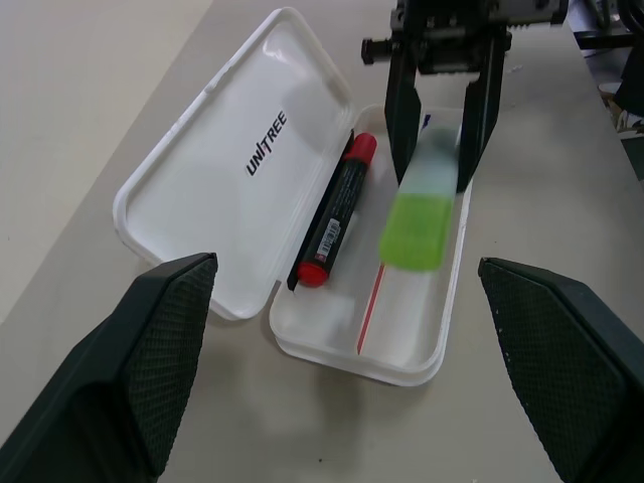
Q1. Between the light green marker @ (417, 230) and the red marker @ (314, 269), which is nearer the lens?
A1. light green marker

Q2. Jaw opening for the light green marker @ (417, 230) in cm? Digits only.
A2. 2.5

